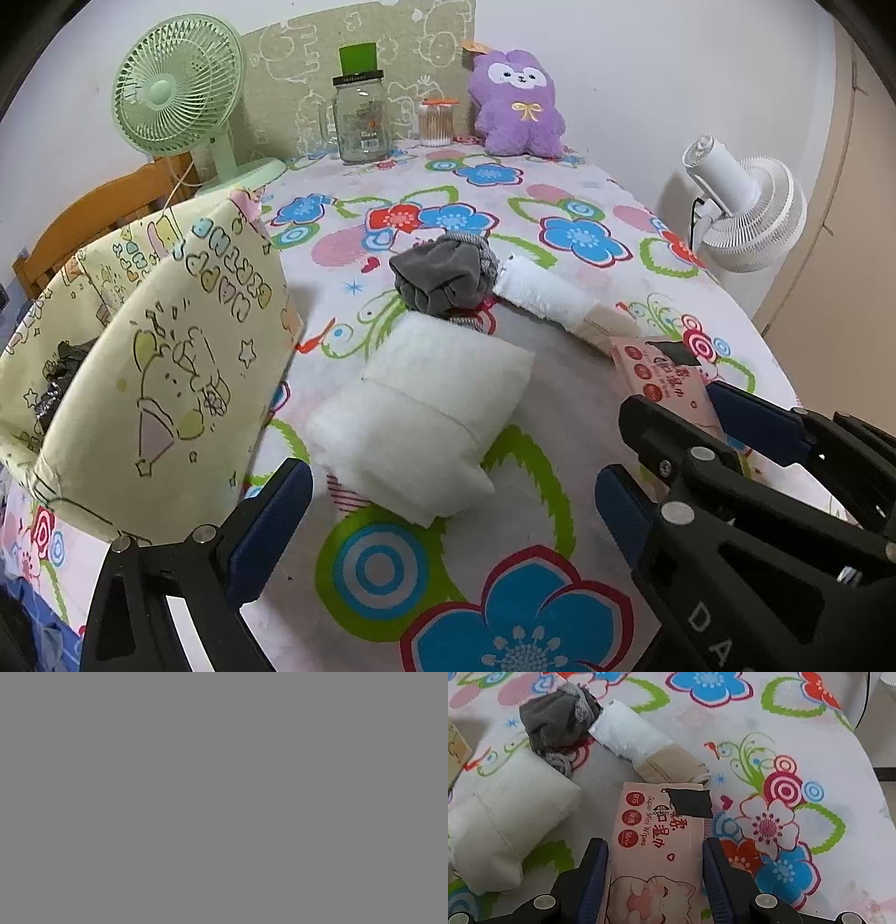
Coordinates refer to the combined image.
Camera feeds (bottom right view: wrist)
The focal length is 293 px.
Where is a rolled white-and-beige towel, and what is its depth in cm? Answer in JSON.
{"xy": [642, 742], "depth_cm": 19.1}
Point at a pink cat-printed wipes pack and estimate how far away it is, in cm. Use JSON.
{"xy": [652, 874], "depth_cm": 11.2}
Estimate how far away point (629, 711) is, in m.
0.210
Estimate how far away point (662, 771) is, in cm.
17.3
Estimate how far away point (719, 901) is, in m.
0.086
